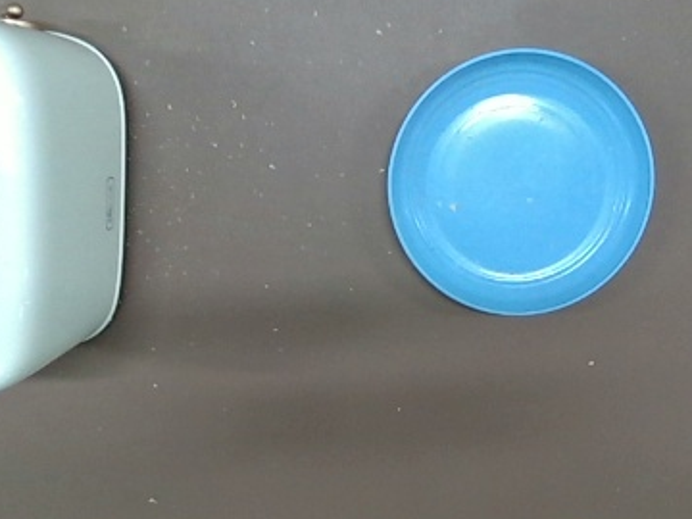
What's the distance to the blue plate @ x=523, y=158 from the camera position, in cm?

Somewhere near 56.4 cm.

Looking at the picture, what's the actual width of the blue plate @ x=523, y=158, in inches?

Something like 7.8 in.

